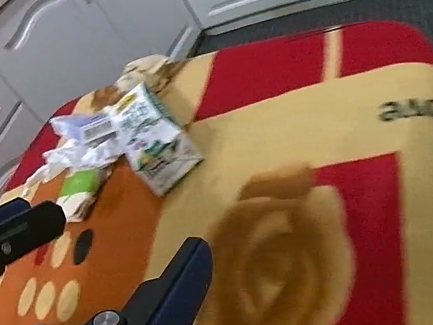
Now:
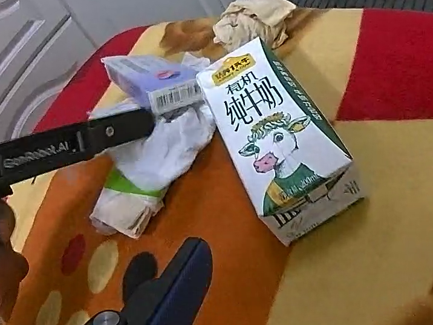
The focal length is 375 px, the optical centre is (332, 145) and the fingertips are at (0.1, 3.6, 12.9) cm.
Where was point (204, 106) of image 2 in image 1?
[117, 134]
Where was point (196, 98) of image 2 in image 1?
[111, 130]
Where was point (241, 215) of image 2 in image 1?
[139, 189]
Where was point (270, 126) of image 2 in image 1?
[143, 126]
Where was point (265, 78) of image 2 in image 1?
[142, 102]
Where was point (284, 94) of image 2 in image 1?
[152, 109]
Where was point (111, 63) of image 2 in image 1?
[57, 121]
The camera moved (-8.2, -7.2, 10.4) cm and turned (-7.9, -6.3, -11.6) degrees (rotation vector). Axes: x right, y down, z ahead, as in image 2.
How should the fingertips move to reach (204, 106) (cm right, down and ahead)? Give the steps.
In image 1: (117, 134)
Lens distortion: too large to triangulate
Depth: about 24.1 cm
Right of the camera: about -8.6 cm
Down from the camera: about -2.6 cm
From the fingertips = (right, down, depth) - fingertips = (-8.6, -2.6, 24.1) - (0.1, 3.6, 12.9) = (-8.7, -6.2, 11.2) cm
Between the fingers? no
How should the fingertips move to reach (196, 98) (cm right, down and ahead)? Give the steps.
In image 1: (111, 130)
Lens distortion: too large to triangulate
Depth: about 23.7 cm
Right of the camera: about -9.0 cm
Down from the camera: about -3.1 cm
From the fingertips = (right, down, depth) - fingertips = (-9.0, -3.1, 23.7) - (0.1, 3.6, 12.9) = (-9.1, -6.7, 10.8) cm
Between the fingers? no
